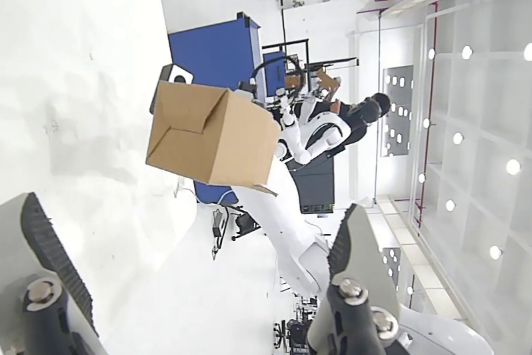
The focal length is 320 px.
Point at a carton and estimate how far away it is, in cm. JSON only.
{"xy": [211, 133], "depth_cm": 26.8}
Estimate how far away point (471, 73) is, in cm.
590.6
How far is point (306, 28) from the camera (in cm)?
714.3
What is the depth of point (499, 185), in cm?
549.2
